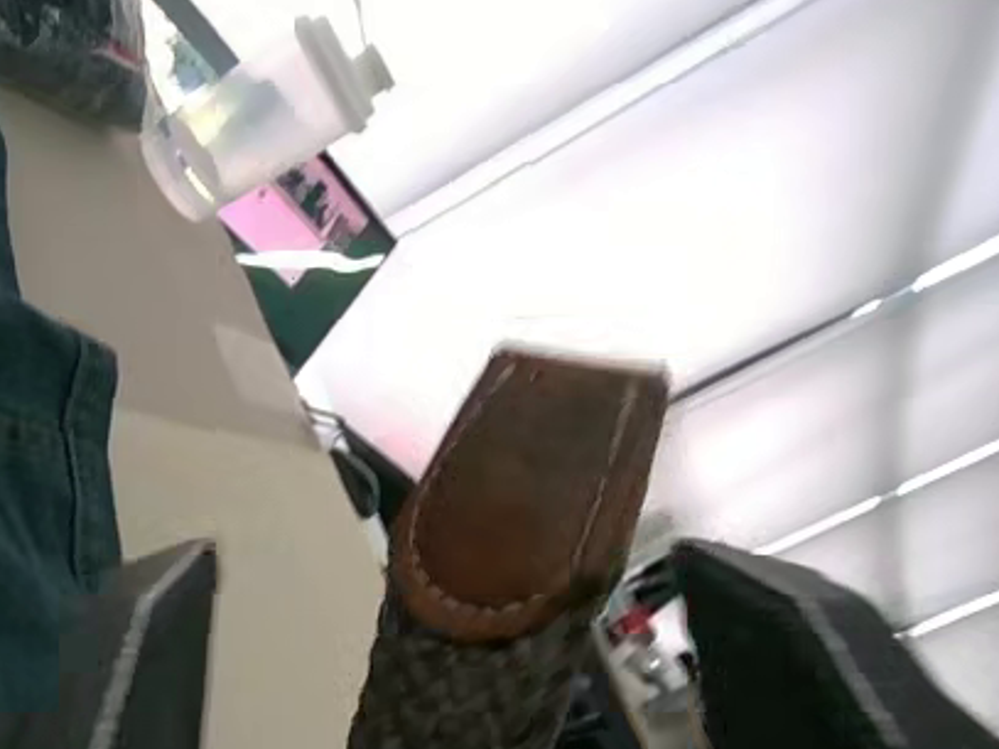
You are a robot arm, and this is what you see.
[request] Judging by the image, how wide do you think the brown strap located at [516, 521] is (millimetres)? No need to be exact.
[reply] Around 21 millimeters across.
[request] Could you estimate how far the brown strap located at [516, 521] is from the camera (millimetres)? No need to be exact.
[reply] It's about 90 millimeters away.
